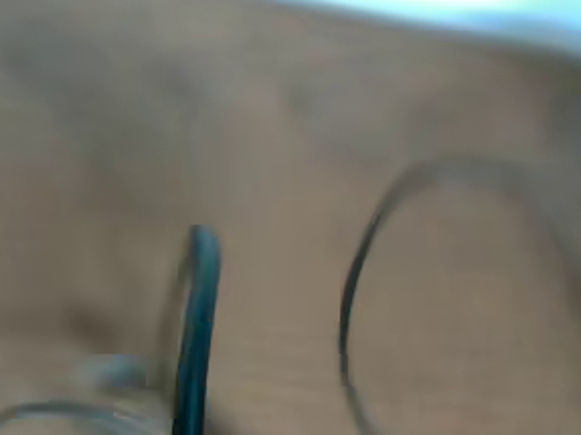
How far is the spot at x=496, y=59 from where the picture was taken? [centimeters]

63 cm.

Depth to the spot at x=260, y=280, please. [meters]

0.45 m.

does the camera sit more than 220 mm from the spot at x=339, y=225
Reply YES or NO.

YES.

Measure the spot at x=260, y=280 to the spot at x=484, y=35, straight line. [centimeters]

31 cm.

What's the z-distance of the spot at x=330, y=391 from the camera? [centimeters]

44 cm.

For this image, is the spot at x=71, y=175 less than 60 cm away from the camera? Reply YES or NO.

YES.

